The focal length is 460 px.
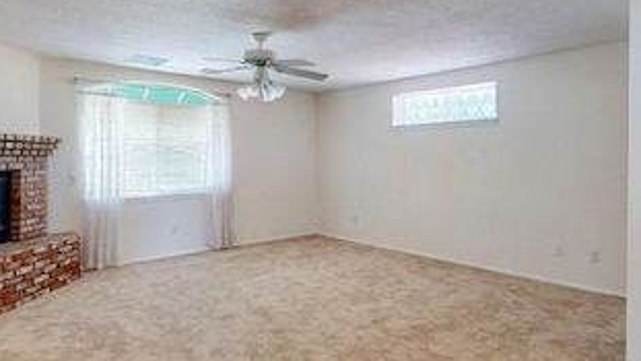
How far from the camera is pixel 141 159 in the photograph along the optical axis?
18.6 ft

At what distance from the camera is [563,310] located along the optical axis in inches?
153

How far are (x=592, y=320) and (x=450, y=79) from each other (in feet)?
10.2

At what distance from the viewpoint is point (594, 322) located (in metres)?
3.59

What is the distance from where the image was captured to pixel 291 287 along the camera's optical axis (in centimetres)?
455

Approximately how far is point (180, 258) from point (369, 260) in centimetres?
237

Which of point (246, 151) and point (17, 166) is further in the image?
point (246, 151)

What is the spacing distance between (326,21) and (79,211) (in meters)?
3.63

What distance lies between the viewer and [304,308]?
155 inches

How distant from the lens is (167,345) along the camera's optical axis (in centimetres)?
318

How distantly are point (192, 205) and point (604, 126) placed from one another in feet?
15.9

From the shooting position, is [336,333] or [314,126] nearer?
[336,333]

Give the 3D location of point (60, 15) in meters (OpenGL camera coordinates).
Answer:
(-1.93, 1.24, -3.37)

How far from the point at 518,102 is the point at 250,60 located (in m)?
3.01

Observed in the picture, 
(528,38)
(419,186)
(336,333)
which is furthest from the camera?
(419,186)

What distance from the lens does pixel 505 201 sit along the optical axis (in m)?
5.13

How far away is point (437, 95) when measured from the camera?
19.1 feet

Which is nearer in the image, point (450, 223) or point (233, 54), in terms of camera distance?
point (233, 54)

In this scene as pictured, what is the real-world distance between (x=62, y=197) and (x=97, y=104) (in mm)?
1106

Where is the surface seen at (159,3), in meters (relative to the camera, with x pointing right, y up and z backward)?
(-1.09, 1.21, -3.06)

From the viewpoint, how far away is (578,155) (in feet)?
14.8

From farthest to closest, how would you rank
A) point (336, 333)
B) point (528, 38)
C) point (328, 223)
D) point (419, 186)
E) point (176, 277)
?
point (328, 223) → point (419, 186) → point (176, 277) → point (528, 38) → point (336, 333)

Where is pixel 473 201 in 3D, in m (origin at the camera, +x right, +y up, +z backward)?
(1.81, -0.23, -5.44)
